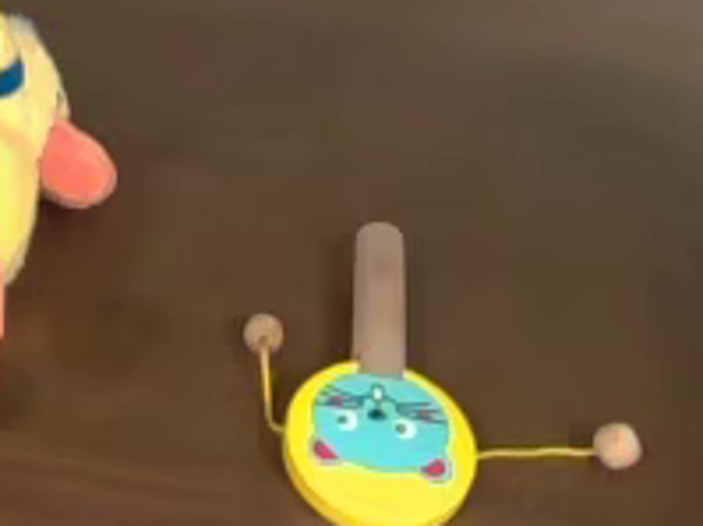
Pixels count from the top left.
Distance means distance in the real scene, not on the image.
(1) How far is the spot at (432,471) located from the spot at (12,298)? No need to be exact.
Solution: 132 millimeters.
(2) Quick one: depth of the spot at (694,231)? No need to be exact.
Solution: 416 millimeters.
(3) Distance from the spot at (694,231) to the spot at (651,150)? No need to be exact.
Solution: 47 millimeters.
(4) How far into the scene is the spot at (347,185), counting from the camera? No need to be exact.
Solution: 406 millimeters.
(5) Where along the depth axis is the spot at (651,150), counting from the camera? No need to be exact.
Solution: 451 millimeters.
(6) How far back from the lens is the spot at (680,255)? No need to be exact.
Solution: 404 millimeters.
